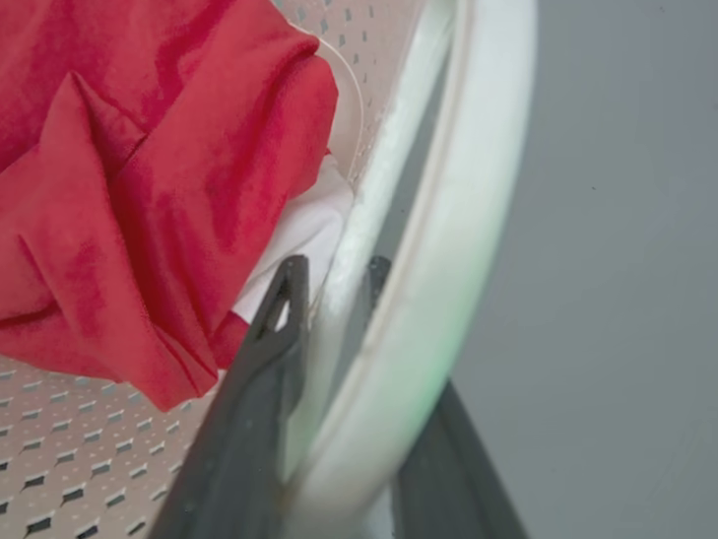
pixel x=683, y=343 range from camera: 440 mm
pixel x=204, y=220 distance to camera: 197 mm
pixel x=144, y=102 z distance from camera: 201 mm
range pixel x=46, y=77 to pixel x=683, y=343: 502 mm
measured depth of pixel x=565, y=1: 452 mm
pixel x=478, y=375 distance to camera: 423 mm
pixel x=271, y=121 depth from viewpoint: 203 mm
